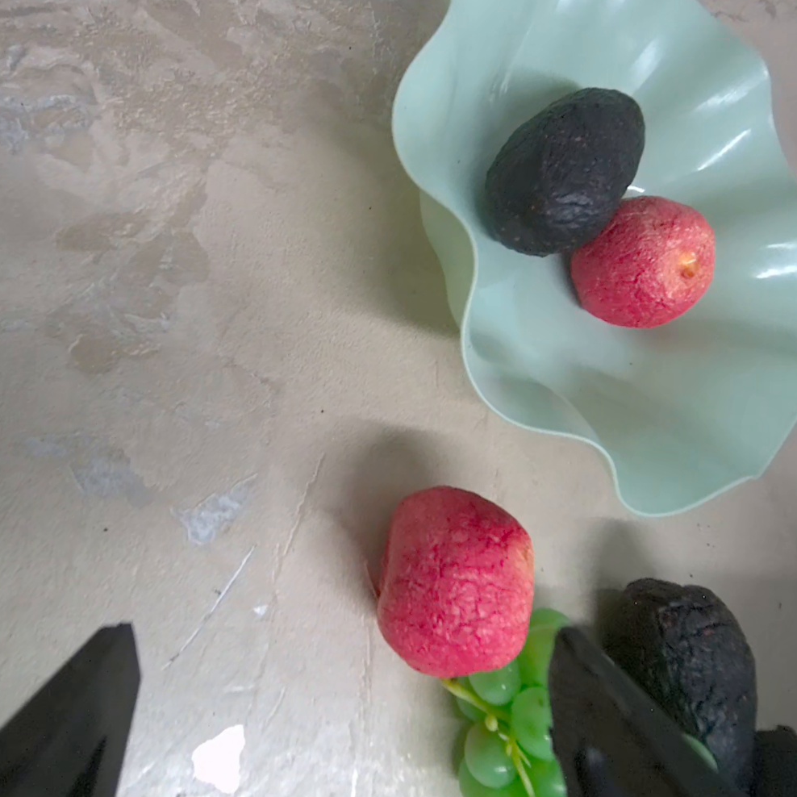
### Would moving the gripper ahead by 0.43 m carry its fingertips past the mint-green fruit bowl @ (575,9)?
yes

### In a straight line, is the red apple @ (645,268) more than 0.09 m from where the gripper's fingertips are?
yes

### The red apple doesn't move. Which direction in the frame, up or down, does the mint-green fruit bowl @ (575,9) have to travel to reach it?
down

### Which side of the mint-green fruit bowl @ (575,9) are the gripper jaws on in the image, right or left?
left

